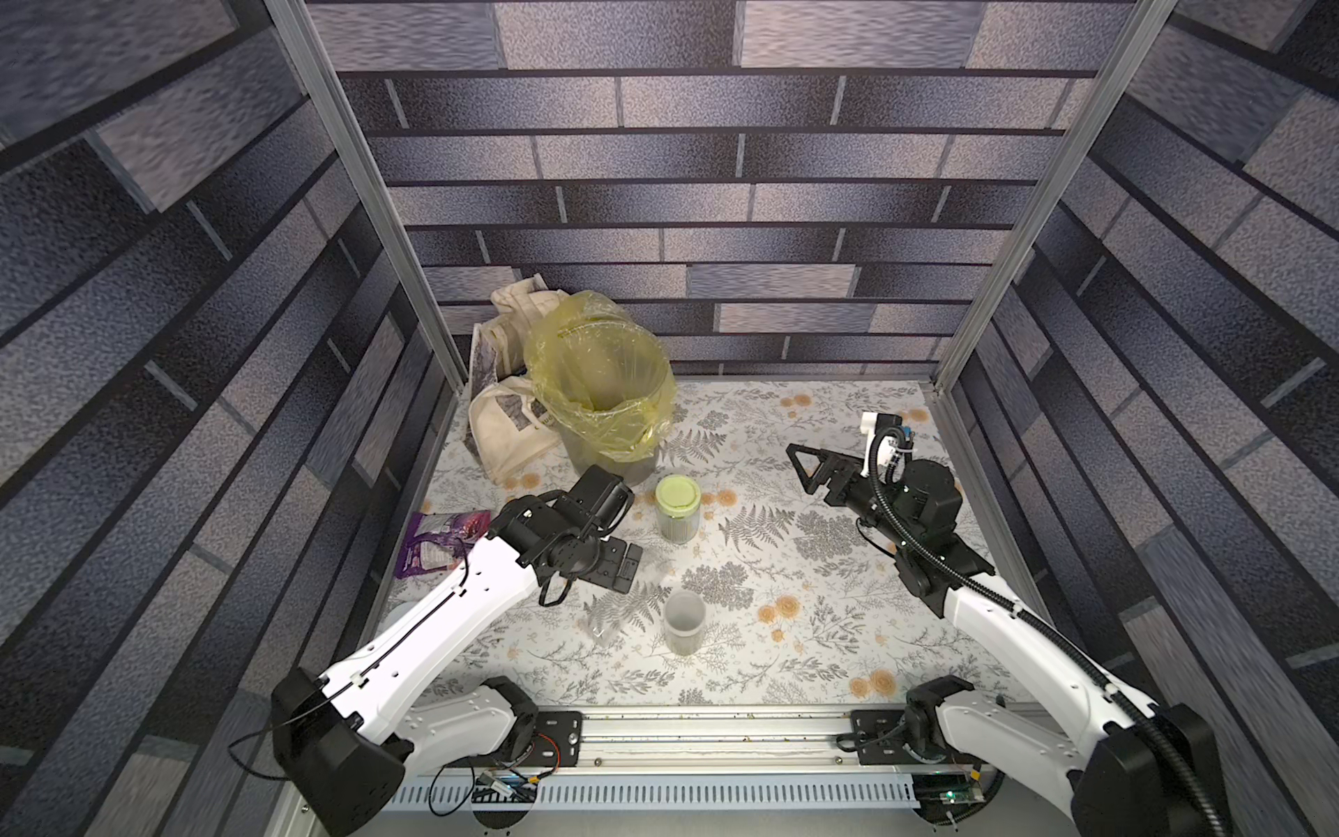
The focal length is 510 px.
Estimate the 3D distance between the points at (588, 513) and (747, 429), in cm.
63.3
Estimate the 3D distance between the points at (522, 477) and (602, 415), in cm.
34.1
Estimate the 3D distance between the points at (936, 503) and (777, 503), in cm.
45.9
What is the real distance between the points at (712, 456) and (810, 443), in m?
0.22
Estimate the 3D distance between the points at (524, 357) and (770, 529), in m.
0.56
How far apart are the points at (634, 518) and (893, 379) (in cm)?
74.0
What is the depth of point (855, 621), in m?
0.87
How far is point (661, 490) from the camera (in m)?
0.88
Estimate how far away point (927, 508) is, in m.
0.59
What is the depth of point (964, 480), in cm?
106.0
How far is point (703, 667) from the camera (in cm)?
82.3
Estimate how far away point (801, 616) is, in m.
0.88
